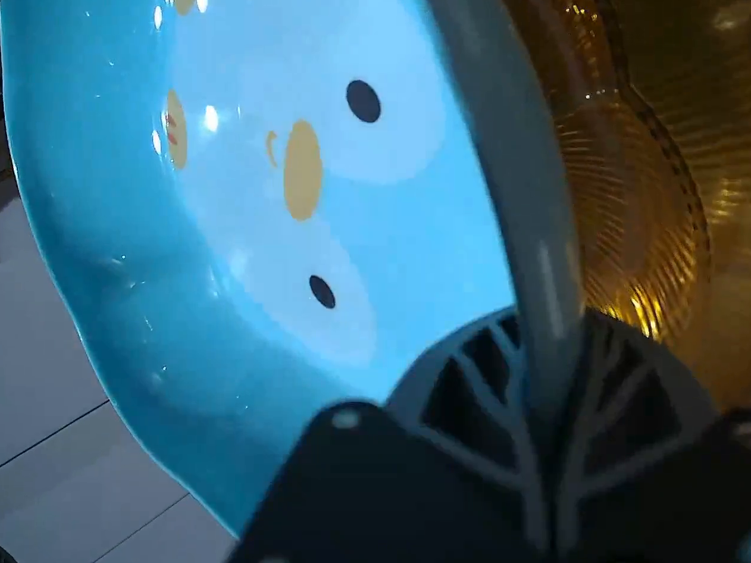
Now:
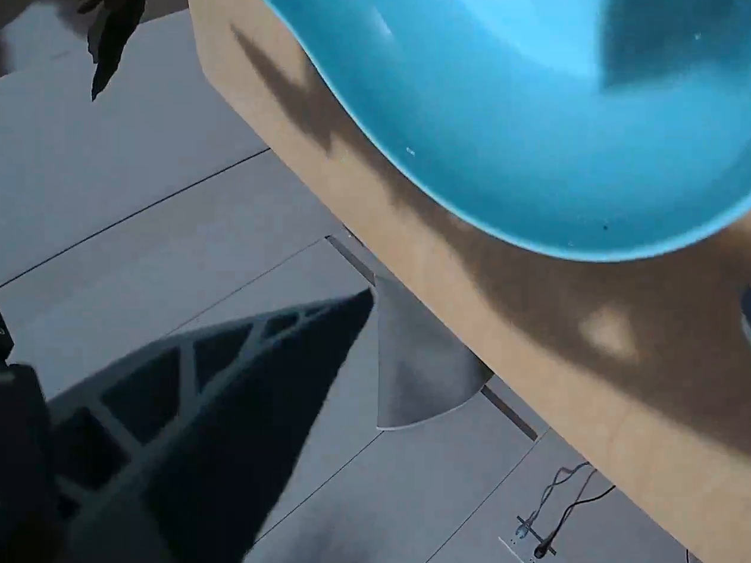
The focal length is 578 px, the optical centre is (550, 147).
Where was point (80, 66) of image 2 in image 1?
hidden
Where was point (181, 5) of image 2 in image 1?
hidden
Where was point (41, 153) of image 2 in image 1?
[28, 338]
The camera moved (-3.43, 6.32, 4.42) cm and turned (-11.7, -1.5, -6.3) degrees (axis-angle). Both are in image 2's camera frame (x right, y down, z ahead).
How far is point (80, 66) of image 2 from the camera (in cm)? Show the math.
Same point in image 1: hidden, so can't triangulate
Estimated depth ≈ 139.0 cm
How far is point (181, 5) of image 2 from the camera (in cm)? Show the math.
Same point in image 1: hidden, so can't triangulate
Estimated depth ≈ 136.4 cm
